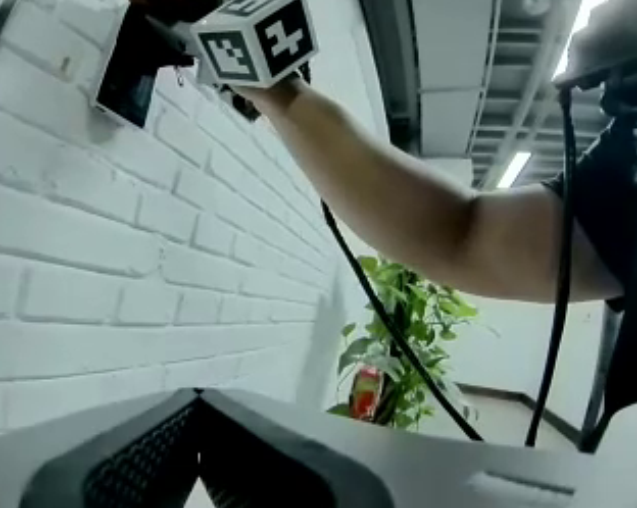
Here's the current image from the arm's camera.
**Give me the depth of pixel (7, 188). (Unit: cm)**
17.5 cm

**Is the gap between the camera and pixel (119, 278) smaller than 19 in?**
yes

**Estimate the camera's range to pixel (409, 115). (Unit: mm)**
3571 mm

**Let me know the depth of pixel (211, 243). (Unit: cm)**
50.9 cm

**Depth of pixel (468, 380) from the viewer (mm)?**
4882 mm

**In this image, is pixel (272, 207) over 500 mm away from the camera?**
yes

